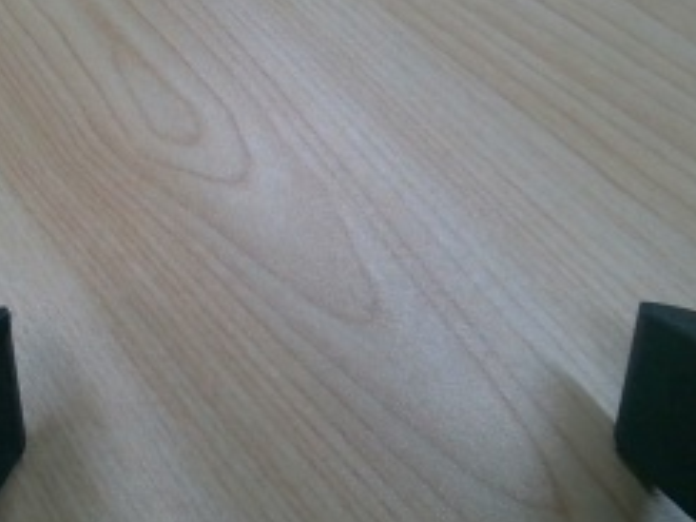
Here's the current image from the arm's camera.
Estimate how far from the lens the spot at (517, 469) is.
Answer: 0.098 m.
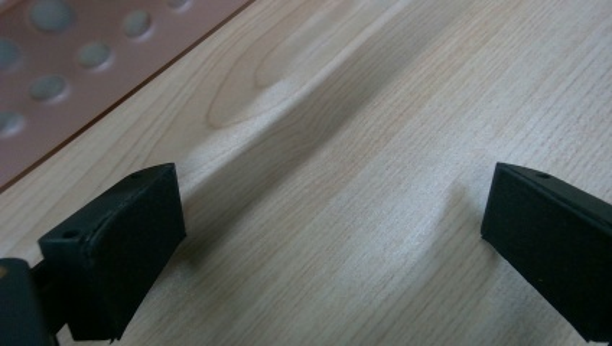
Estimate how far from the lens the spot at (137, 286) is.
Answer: 0.067 m.
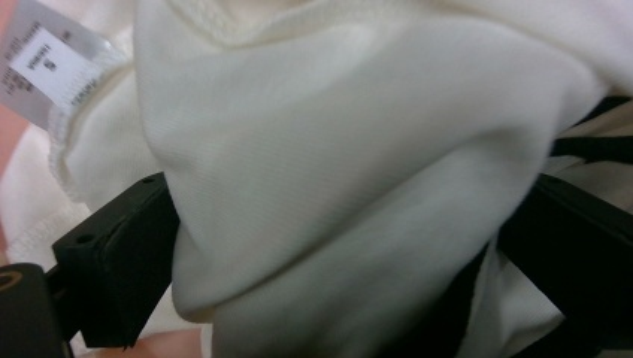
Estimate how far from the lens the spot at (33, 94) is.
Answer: 0.087 m.
